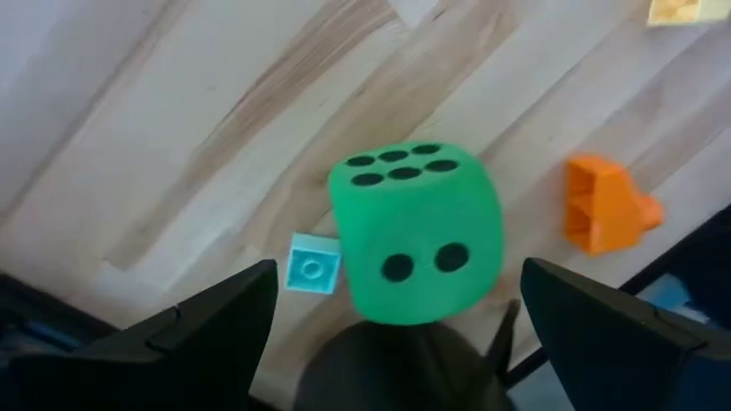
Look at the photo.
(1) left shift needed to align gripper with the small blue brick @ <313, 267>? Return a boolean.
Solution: True
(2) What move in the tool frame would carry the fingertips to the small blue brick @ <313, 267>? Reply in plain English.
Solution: In the tool frame, the offset from the fingertips to the small blue brick @ <313, 267> is 46 mm left, 62 mm down and 115 mm forward.
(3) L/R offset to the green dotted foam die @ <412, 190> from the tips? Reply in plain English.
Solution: Seen from the wrist camera, the green dotted foam die @ <412, 190> is offset from the fingertips by 8 mm right.
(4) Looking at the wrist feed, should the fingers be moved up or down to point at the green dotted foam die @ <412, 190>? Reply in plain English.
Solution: In the wrist camera frame, the gripper points at the green dotted foam die @ <412, 190> by going up.
